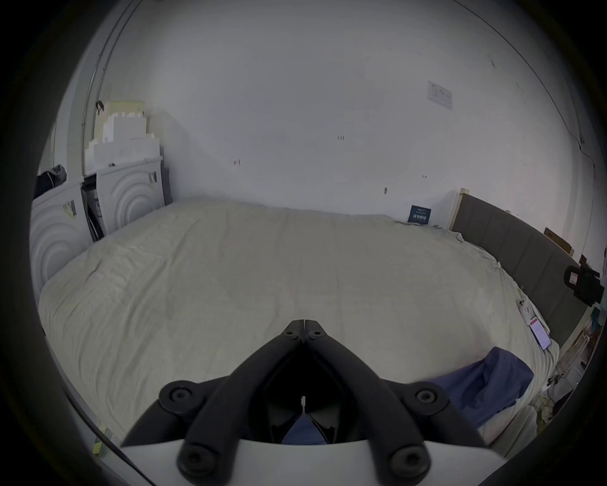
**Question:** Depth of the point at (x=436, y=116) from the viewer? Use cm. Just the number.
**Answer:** 78.2

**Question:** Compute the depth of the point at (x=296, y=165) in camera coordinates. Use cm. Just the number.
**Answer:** 104.2

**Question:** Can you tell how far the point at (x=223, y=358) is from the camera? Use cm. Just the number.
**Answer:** 25.3

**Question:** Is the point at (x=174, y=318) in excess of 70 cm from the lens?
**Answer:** nope

